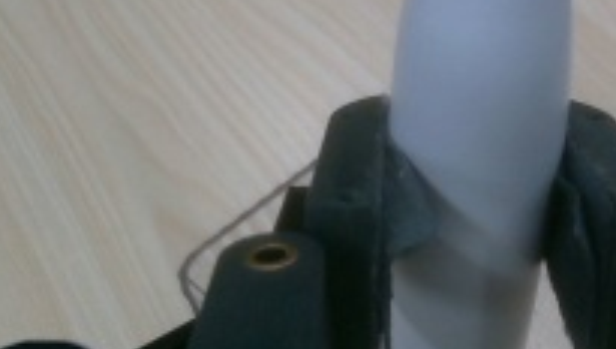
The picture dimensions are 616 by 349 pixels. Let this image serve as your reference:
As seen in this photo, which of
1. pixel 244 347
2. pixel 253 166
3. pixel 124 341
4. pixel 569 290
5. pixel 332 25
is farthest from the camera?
pixel 332 25

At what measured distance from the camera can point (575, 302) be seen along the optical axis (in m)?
0.082

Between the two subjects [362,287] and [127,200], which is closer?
[362,287]

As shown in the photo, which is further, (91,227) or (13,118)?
(13,118)

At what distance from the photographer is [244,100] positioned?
0.339m

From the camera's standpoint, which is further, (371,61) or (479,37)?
(371,61)

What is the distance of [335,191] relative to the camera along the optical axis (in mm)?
77

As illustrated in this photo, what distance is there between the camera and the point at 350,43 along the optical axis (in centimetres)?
34.5

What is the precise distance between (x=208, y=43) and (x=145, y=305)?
0.467 feet

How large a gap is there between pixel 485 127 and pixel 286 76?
268 mm

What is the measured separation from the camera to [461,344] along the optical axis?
4.07 inches

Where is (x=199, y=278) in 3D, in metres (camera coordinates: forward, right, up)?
(0.299, -0.045, -0.044)

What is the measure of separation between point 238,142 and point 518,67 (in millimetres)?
259

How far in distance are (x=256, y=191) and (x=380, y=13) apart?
120mm

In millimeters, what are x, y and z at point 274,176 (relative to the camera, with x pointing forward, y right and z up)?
(315, -14, 0)

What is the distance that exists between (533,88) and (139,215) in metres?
0.264

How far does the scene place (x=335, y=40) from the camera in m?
0.347

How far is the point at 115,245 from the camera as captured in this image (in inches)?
12.35

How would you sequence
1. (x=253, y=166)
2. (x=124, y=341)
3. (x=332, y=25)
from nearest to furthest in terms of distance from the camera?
(x=124, y=341), (x=253, y=166), (x=332, y=25)

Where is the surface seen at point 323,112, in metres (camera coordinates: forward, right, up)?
(0.327, 0.008, 0.031)

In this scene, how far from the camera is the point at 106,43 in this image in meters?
0.374

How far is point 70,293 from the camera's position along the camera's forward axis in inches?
12.08
